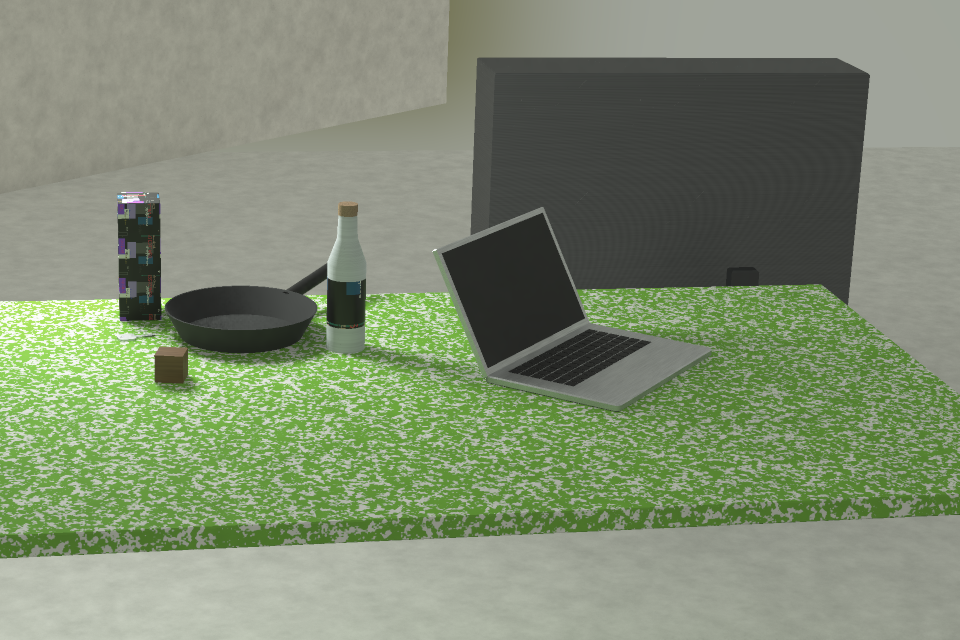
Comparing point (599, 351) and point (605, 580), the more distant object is point (605, 580).
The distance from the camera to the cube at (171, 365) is 2.96 meters.
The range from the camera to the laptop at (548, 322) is 3.19 meters.
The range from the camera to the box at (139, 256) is 3.22 meters.
